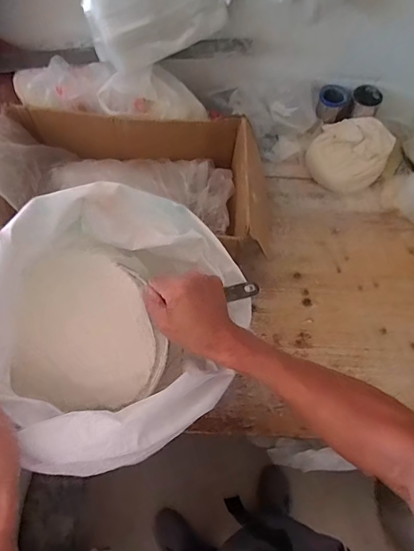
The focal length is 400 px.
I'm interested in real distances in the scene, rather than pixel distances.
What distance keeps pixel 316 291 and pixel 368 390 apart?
1.657 ft

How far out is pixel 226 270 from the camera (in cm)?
57.6

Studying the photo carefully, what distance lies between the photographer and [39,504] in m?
1.266

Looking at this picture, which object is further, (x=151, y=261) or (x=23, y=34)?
(x=23, y=34)

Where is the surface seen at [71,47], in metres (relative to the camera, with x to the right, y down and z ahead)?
(-0.306, -0.516, 0.908)

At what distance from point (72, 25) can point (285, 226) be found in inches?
25.88

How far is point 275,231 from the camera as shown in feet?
3.292

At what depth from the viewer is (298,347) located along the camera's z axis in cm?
87.4

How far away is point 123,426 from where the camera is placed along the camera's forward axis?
1.334 feet

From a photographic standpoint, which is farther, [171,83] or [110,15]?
[171,83]

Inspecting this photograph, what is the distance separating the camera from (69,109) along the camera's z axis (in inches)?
33.44

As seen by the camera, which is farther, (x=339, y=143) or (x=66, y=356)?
(x=339, y=143)

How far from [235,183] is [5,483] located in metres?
0.717

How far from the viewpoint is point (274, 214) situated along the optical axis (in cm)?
101.2

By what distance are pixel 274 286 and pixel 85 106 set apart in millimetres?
576

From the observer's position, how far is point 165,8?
755 millimetres

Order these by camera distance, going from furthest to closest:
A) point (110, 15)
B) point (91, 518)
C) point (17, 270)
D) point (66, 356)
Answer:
1. point (91, 518)
2. point (110, 15)
3. point (66, 356)
4. point (17, 270)

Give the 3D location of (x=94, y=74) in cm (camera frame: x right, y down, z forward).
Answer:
(-23.9, -42.8, 85.6)

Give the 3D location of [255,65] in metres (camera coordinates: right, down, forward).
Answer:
(0.114, -0.495, 0.948)

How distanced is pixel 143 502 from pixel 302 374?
43.84 inches

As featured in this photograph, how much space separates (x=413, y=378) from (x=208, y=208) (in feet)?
1.871

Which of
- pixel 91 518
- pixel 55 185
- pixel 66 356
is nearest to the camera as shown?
pixel 66 356

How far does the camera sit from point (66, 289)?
0.488m
